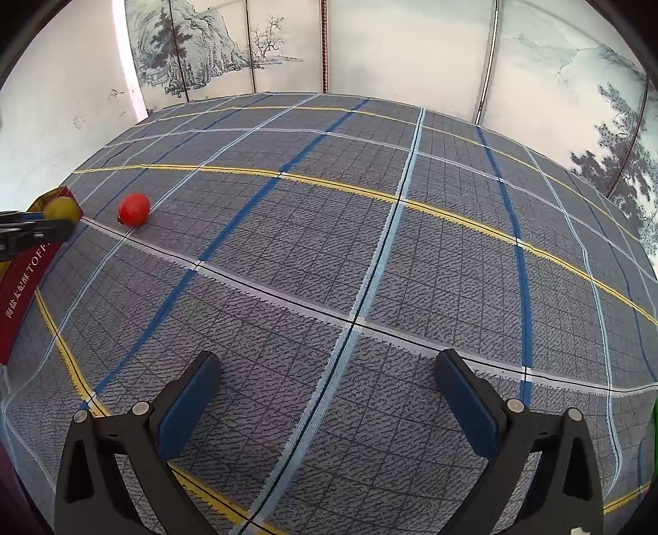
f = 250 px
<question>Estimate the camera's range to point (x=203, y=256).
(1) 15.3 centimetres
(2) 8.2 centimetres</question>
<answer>(1) 15.3 centimetres</answer>
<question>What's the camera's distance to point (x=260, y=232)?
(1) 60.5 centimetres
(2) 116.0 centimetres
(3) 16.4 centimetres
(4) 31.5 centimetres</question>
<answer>(3) 16.4 centimetres</answer>
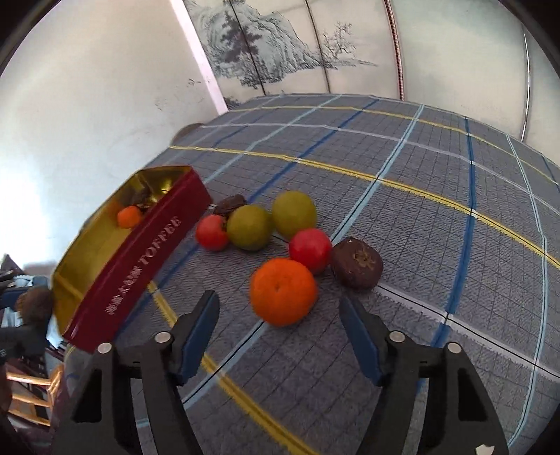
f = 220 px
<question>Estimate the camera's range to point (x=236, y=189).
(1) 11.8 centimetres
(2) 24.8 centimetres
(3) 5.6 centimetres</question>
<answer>(2) 24.8 centimetres</answer>
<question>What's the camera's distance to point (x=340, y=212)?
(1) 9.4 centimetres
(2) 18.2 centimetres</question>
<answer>(2) 18.2 centimetres</answer>
